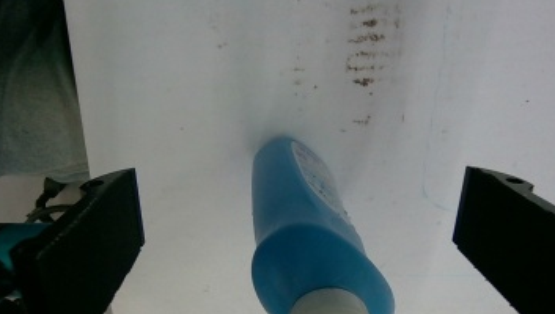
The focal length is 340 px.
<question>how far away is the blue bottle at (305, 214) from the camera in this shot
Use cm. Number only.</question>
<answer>15.9</answer>
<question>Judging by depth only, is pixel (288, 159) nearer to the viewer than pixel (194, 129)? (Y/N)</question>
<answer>Y</answer>
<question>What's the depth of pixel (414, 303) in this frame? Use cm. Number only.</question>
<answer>35.0</answer>
